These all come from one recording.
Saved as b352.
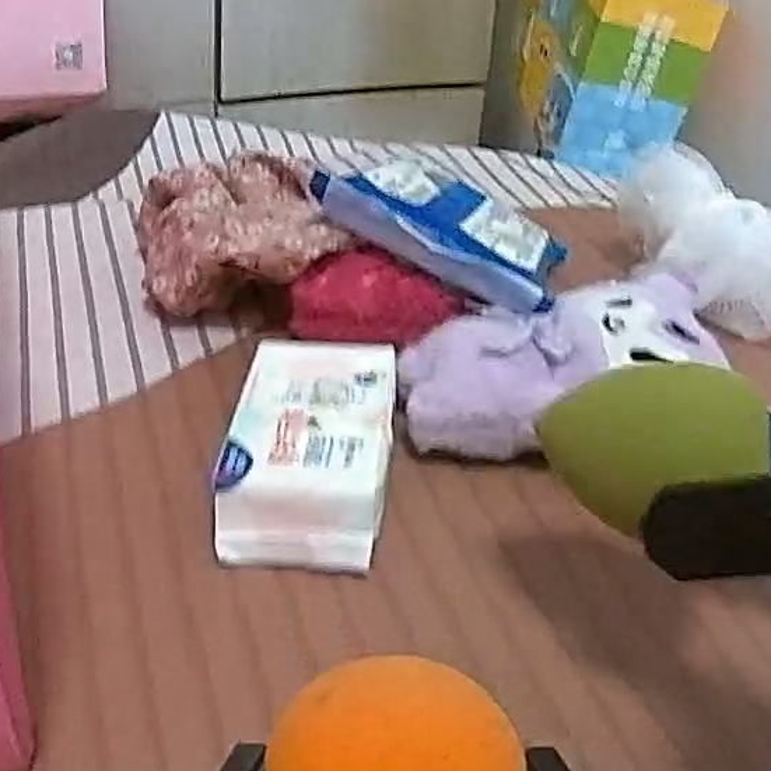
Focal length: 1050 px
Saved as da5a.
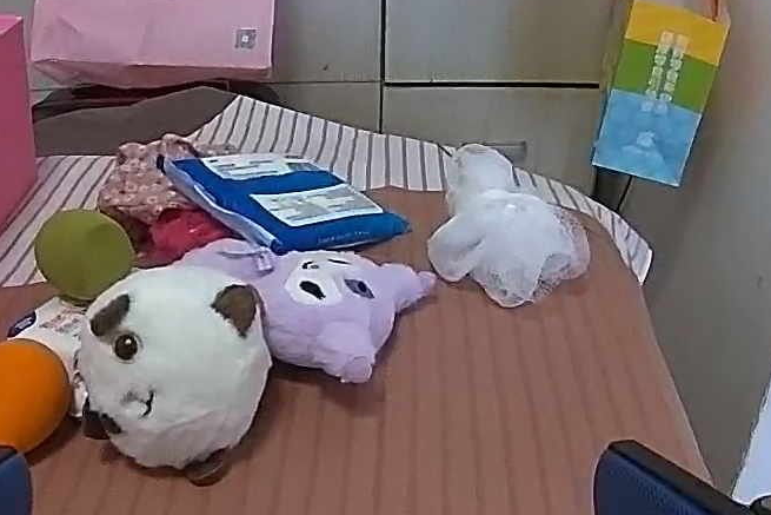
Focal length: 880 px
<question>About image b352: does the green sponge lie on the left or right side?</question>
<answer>Right.</answer>
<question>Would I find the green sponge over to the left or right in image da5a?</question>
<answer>Left.</answer>
